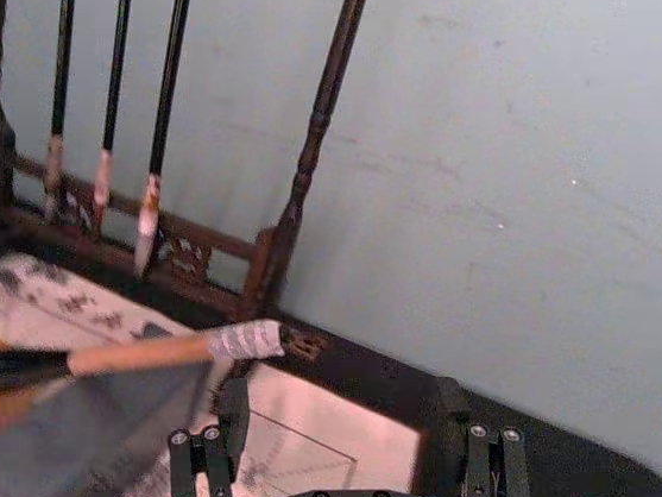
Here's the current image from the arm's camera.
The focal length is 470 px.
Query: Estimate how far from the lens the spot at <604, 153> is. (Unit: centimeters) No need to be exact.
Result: 35 centimeters
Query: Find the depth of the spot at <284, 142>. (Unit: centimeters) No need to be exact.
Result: 42 centimeters
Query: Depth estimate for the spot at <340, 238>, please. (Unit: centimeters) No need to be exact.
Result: 43 centimeters
